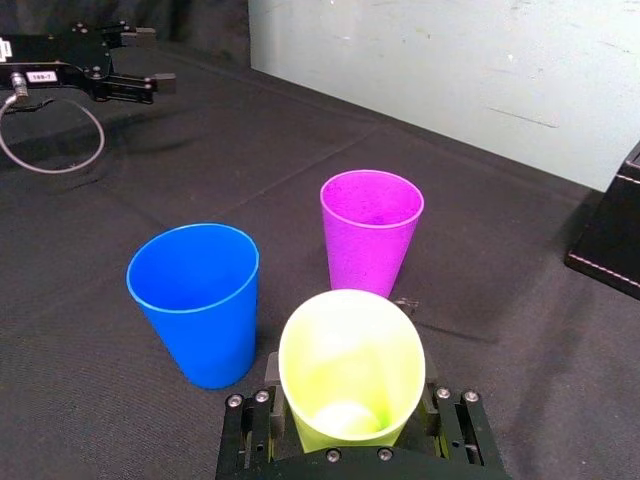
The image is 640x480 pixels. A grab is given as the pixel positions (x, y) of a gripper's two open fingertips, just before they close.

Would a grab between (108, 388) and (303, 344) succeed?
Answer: No

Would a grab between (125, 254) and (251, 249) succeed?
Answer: No

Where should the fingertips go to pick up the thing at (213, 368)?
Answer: [[120, 326], [279, 282]]

